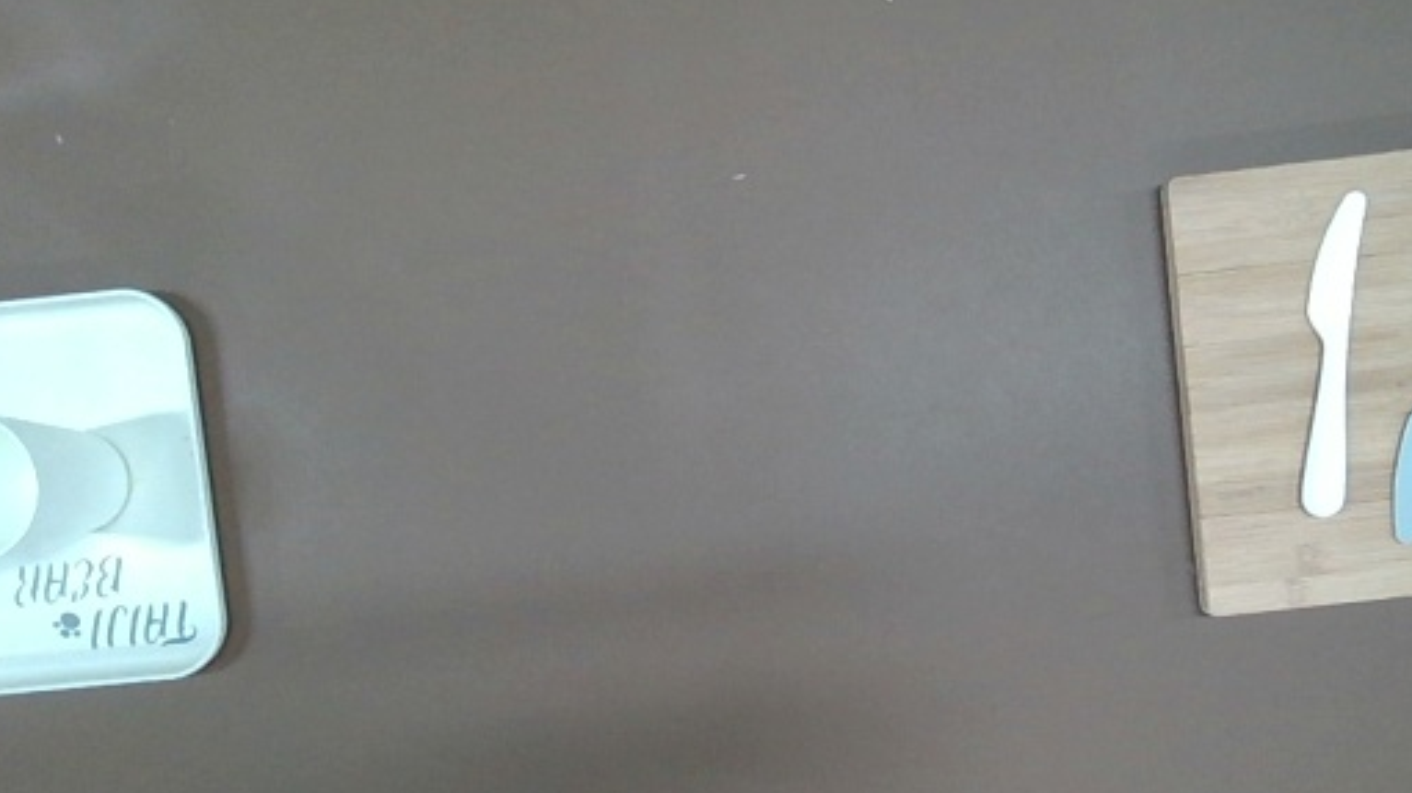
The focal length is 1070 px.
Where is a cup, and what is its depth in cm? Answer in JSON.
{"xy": [40, 482], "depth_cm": 60.6}
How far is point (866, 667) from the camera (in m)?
0.603
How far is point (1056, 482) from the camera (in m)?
0.594
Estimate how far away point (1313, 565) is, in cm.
58.2
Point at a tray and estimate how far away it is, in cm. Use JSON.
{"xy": [109, 612], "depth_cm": 61.0}
